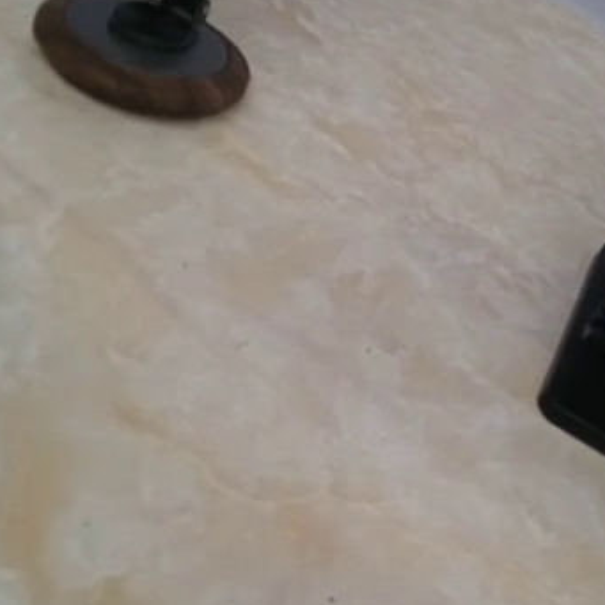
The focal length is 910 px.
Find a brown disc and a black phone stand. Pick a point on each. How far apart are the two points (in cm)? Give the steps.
Brown disc: at (196, 84), depth ~ 36.0 cm
Black phone stand: at (602, 396), depth ~ 32.8 cm
Offset in the image plane ~ 20.0 cm
Depth offset = 36.0 - 32.8 = 3.2 cm
Distance = sqrt(offset in the image plane**2 + depth offset**2) = sqrt(20.0**2 + 3.2**2) = 20.3 cm
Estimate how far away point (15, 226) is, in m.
0.291
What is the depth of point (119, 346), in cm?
27.5
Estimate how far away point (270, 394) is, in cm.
28.4
